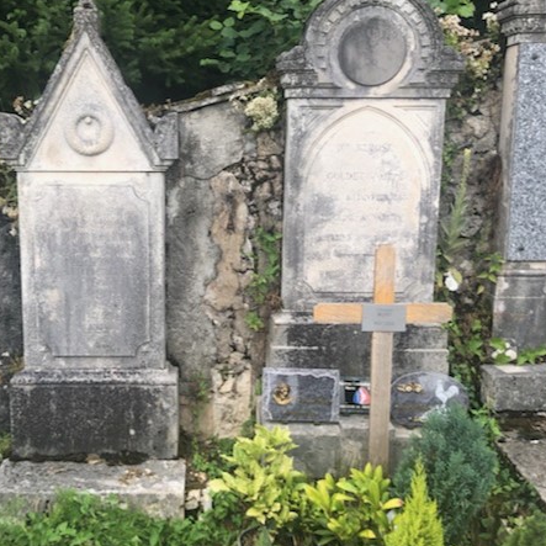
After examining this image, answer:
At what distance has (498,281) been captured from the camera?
4.88m

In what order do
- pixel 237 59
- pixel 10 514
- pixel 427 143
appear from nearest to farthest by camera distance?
pixel 10 514
pixel 427 143
pixel 237 59

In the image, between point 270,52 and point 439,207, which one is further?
point 270,52

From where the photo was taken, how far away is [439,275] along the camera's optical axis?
488 centimetres

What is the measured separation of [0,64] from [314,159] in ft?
8.13

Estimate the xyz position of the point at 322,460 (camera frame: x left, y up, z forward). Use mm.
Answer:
(-281, -1070, 4145)

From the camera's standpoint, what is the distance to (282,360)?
4546 mm

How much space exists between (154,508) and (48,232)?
1.71 metres

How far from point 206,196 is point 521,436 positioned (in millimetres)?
2469

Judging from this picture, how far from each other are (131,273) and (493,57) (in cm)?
278

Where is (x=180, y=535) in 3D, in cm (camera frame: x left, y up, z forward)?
(49, -140, 382)

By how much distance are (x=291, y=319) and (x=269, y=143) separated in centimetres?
118

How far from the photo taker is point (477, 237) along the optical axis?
507 centimetres

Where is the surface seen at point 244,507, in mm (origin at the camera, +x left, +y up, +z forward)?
(150, -1240, 3819)

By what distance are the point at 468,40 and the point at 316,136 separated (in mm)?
1333

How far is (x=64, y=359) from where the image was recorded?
4402 millimetres

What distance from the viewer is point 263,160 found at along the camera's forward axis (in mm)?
4823

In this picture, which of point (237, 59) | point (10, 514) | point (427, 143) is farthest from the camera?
point (237, 59)

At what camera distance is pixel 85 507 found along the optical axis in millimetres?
3766

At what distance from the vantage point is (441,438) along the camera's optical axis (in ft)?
11.1

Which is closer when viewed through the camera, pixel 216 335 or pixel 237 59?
pixel 216 335

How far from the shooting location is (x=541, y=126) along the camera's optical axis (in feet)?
15.5
